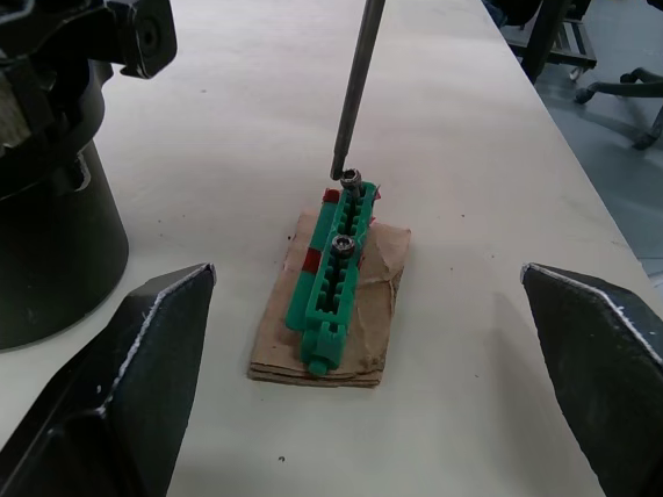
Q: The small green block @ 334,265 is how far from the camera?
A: I'd estimate 100 millimeters.
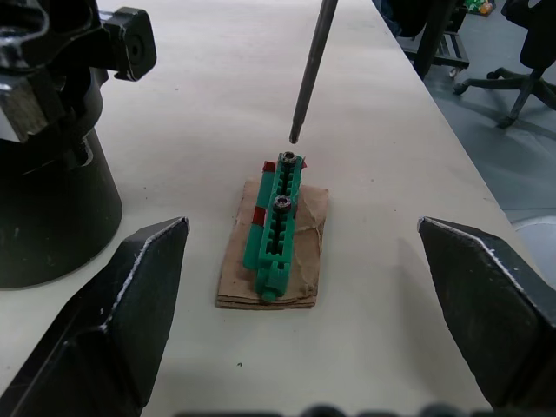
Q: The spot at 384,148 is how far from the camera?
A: I'd estimate 146 millimeters.
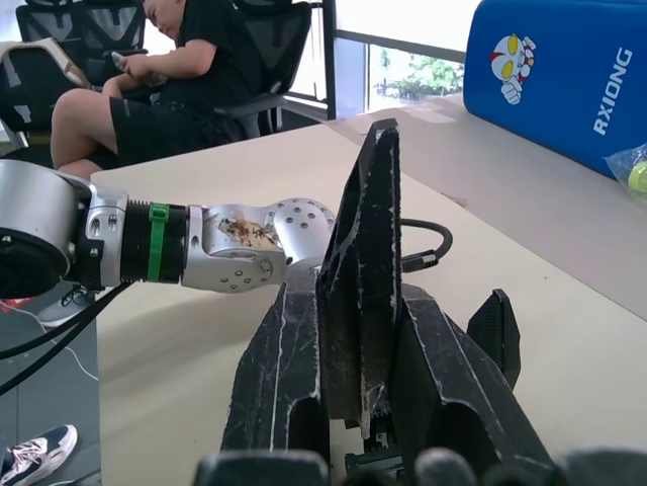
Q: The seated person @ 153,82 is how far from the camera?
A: I'd estimate 1284 millimeters.
